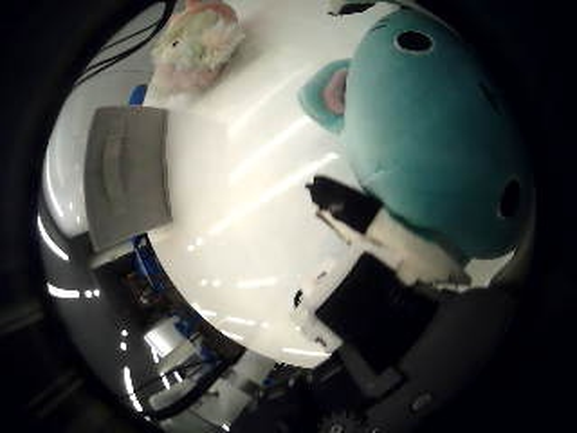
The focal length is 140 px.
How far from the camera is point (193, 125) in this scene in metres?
0.129

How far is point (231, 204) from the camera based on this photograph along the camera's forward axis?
0.412 ft

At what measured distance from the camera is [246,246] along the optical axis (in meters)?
0.131

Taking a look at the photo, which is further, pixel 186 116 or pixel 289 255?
pixel 186 116

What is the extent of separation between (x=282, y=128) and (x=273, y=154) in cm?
2.0

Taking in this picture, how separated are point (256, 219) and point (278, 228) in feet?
0.072

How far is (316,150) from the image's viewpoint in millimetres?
82

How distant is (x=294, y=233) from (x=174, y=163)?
0.705ft

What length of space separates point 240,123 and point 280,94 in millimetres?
42

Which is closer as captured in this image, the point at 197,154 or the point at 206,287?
the point at 197,154

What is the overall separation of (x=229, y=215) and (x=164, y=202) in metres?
0.172

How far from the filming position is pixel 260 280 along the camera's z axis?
0.442ft

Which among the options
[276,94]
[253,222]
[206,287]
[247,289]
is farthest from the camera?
[206,287]

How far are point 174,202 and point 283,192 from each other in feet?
0.687

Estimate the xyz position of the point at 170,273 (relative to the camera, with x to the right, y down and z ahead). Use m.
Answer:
(-0.378, 0.197, 0.330)

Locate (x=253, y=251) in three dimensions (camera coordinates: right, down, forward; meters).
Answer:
(-0.032, 0.038, 0.128)

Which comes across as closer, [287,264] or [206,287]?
[287,264]

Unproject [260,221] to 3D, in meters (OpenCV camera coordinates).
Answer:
(-0.022, 0.007, 0.115)

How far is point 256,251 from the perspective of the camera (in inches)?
4.96

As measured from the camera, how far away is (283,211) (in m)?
0.103

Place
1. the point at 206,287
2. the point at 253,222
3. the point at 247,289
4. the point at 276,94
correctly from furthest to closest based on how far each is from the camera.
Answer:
the point at 206,287, the point at 247,289, the point at 253,222, the point at 276,94

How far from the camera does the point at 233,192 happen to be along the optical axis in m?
0.121

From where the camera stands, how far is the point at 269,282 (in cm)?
12.9
